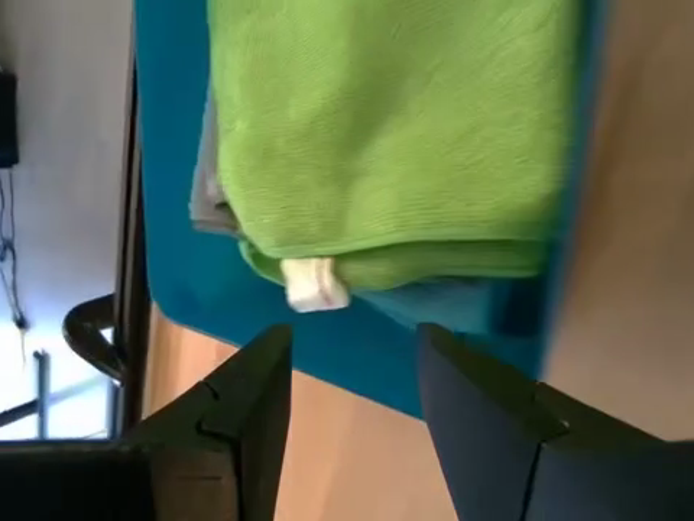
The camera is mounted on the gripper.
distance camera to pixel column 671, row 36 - 15.7 centimetres
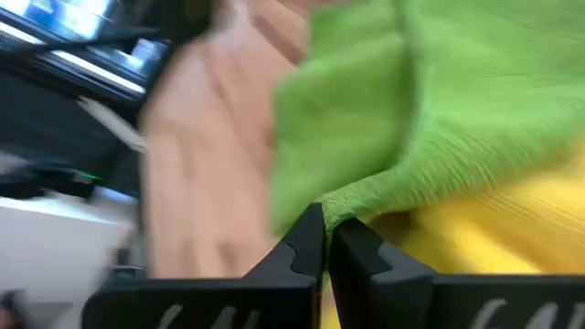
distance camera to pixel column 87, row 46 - 54.7 centimetres
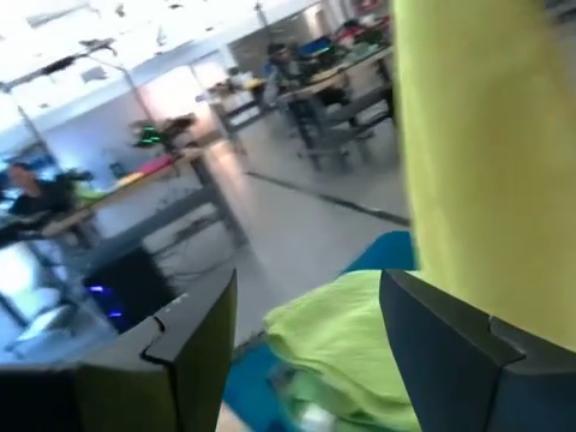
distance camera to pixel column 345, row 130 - 373.4 centimetres
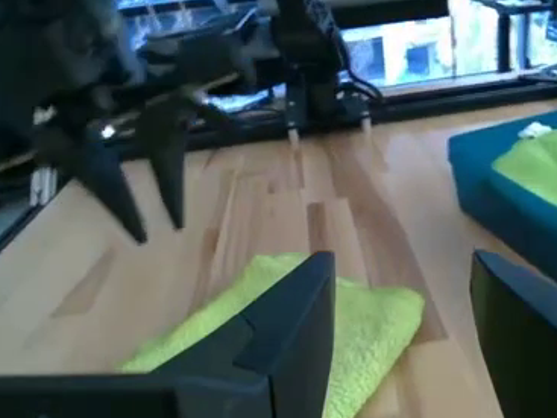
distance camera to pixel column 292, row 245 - 46.0 centimetres
